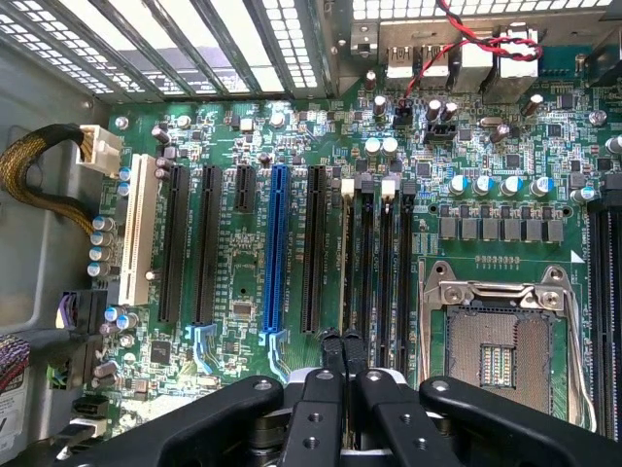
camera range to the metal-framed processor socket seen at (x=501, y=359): 7.5 inches
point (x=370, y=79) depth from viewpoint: 8.1 inches
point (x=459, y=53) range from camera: 7.3 inches
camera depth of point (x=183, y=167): 8.6 inches
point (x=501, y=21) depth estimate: 6.9 inches
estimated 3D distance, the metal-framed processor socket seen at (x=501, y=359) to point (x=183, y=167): 7.8 inches
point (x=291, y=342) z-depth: 8.2 inches
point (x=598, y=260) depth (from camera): 7.4 inches
